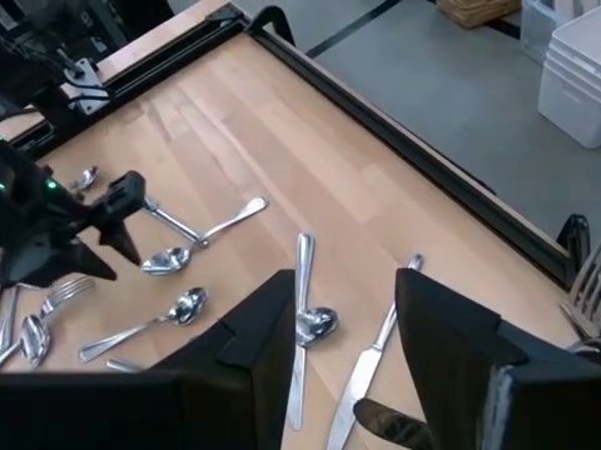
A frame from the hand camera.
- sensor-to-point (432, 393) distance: 8.4 centimeters.
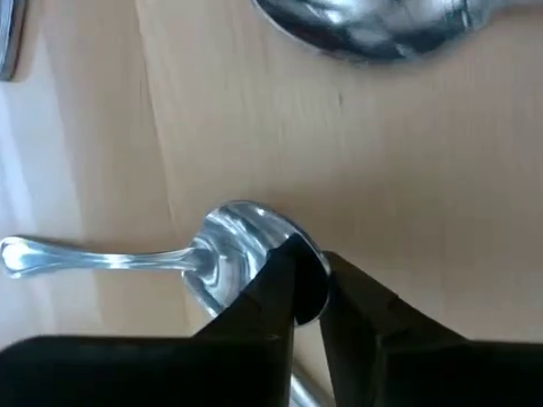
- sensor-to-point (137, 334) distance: 15.5 centimeters.
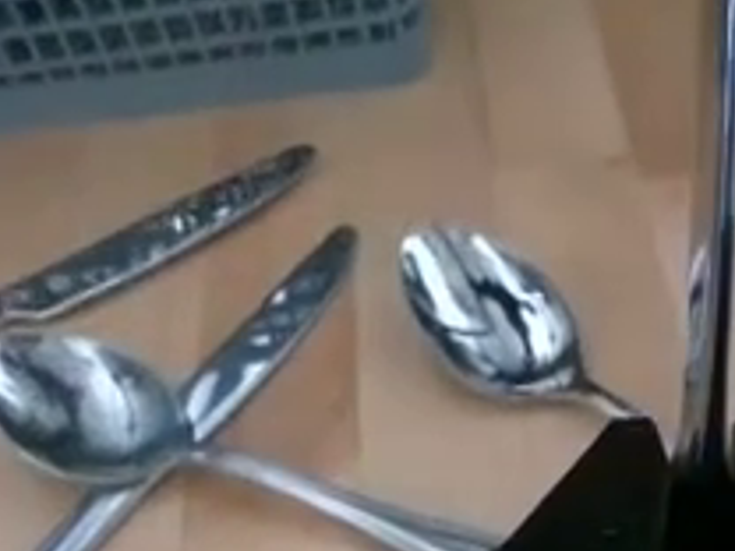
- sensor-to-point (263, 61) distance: 41.8 centimeters.
